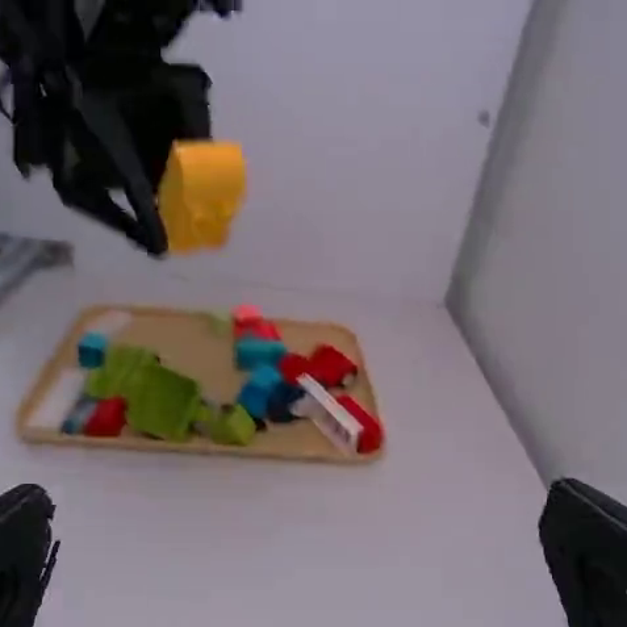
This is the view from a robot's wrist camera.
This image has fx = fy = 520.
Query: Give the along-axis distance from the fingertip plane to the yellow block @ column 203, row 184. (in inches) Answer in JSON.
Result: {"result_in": 5.6}
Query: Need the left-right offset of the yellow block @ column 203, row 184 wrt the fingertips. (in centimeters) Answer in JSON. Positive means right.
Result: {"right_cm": -3.9}
